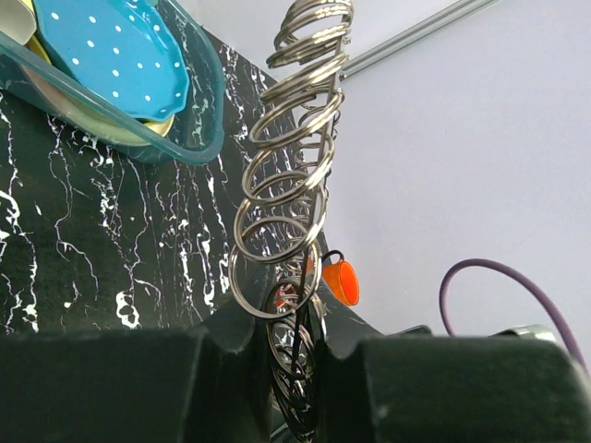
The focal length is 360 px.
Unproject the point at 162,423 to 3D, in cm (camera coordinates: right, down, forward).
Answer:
(-1.1, 1.6, 3.0)

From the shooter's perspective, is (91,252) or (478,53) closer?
(91,252)

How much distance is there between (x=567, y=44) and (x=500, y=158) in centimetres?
24.9

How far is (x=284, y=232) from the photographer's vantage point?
28.67 inches

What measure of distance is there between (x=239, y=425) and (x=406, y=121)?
2.907 feet

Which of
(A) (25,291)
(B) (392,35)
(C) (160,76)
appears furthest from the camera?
(B) (392,35)

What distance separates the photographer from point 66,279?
34.6cm

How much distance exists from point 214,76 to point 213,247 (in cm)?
25.7

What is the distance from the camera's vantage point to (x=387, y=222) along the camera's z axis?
865mm

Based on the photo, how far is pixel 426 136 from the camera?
0.834m

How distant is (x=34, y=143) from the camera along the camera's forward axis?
358 millimetres

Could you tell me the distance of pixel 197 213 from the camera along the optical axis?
52.9cm

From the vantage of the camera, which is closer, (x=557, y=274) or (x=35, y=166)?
(x=35, y=166)

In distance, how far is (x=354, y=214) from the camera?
35.58 inches

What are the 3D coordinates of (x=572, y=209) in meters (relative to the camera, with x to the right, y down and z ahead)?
(0.536, -0.029, 0.692)

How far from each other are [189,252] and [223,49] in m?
0.474

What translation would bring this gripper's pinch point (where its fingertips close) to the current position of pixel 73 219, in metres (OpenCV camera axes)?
(-0.229, -0.025, 0.220)

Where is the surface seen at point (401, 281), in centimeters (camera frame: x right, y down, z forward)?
(24.5, 13.2, 84.4)

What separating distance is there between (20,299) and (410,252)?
72.9 cm

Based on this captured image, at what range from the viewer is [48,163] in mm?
364

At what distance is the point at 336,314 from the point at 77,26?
46.3 centimetres

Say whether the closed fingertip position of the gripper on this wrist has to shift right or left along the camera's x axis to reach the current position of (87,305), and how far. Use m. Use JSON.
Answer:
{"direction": "left", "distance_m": 0.206}

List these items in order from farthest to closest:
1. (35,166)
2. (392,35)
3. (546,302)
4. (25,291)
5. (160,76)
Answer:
(392,35), (546,302), (160,76), (35,166), (25,291)

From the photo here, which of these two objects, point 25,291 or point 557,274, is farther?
point 557,274

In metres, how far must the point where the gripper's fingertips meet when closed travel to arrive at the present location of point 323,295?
0.045

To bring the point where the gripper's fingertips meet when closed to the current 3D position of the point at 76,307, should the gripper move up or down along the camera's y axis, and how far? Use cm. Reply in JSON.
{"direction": "down", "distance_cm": 6.1}

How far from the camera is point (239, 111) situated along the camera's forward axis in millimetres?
726
